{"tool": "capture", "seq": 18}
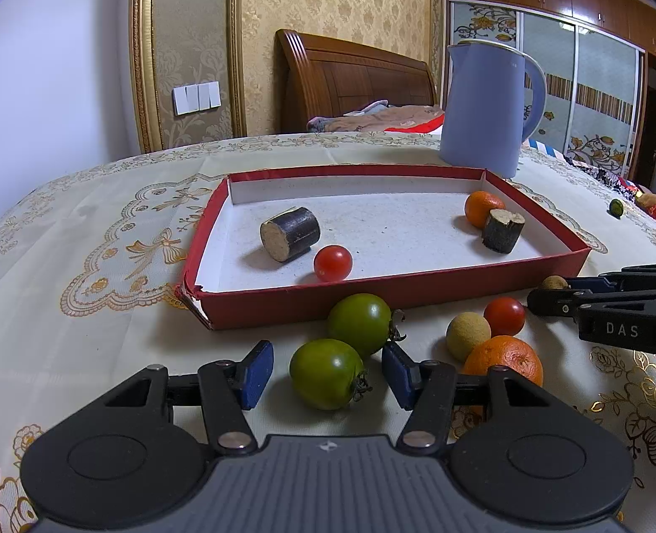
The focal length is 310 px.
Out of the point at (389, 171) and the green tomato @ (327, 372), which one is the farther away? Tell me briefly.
the point at (389, 171)
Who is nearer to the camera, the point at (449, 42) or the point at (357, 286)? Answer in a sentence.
I'd say the point at (357, 286).
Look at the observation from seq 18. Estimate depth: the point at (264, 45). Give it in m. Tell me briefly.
Looks like 1.008 m.
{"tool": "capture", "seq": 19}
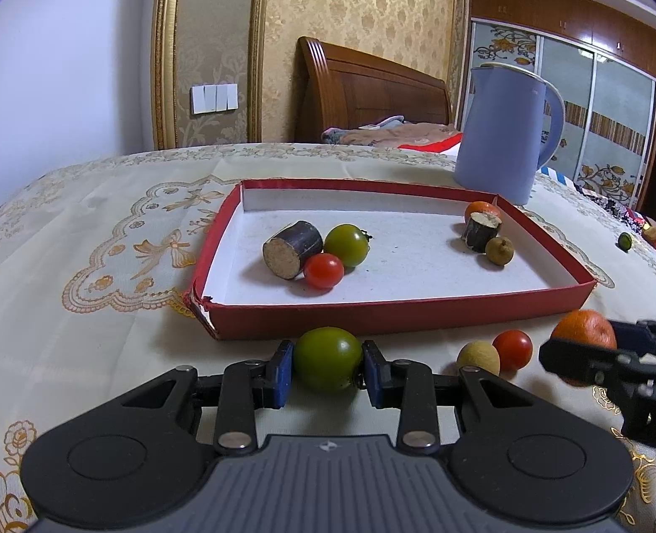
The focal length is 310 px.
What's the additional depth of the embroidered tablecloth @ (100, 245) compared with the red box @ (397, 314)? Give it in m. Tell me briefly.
Looks like 0.078 m.
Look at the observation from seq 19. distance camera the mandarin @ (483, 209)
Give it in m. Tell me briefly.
Roughly 0.312 m from the viewpoint.
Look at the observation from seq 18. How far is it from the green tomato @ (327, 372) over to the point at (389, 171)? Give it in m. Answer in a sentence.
They're about 0.274 m apart.
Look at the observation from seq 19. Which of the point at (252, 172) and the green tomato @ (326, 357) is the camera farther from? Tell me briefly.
The point at (252, 172), by depth.
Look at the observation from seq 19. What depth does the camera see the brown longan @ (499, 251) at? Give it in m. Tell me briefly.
0.262 m.
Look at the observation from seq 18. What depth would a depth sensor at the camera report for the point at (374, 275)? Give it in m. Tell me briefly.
About 0.229 m.
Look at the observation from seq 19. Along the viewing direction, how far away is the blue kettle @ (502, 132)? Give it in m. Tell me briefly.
Close to 0.416 m.
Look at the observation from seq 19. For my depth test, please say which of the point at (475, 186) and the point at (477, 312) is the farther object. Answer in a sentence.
The point at (475, 186) is further.
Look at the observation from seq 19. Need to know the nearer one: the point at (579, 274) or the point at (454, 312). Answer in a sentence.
The point at (454, 312) sits closer.
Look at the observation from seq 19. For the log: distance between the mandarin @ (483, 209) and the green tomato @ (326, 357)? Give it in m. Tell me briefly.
0.269 m or so.
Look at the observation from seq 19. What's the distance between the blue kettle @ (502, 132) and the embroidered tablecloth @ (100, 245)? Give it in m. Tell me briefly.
Best guess: 0.570 m.
